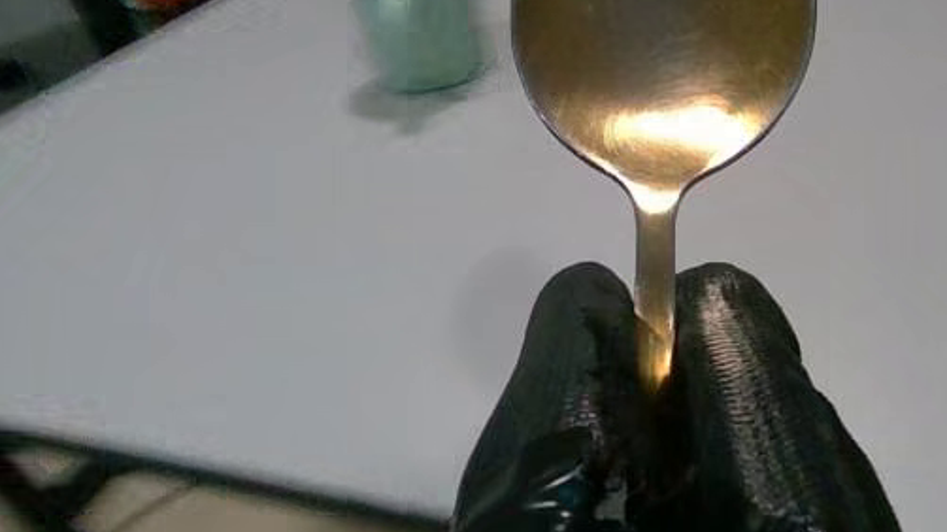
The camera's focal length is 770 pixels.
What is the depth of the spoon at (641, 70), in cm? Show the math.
True size: about 4.2 cm
Endpoints: (512, 12), (769, 129)
Size in pixels = sqrt((769 - 512)^2 + (129 - 12)^2) = 282 px
Depth = focal length * true size / size in pixels = 770 * 4.2 / 282 = 11.5 cm
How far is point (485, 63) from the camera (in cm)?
48.8
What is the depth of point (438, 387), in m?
0.269
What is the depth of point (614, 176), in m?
0.112
